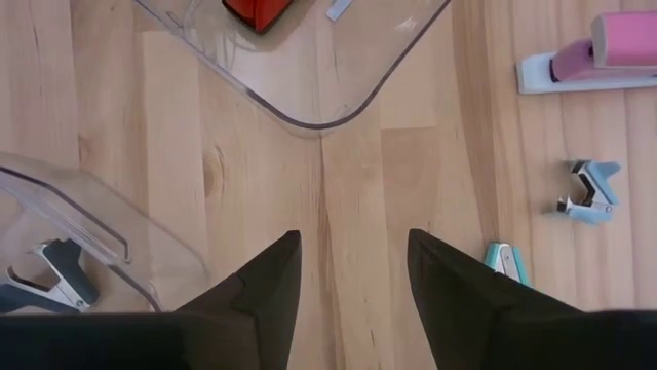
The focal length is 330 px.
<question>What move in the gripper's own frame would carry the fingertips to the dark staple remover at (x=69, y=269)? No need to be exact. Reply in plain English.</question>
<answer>The move that takes the tool tip to the dark staple remover at (x=69, y=269), in its own frame, is 7 inches left, 3 inches down and 4 inches forward.</answer>
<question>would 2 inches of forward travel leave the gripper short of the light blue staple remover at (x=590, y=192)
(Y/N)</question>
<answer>Y</answer>
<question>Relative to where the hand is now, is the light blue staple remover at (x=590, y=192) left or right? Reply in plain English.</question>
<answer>To bring the tool in line with the light blue staple remover at (x=590, y=192), nudge it right.</answer>
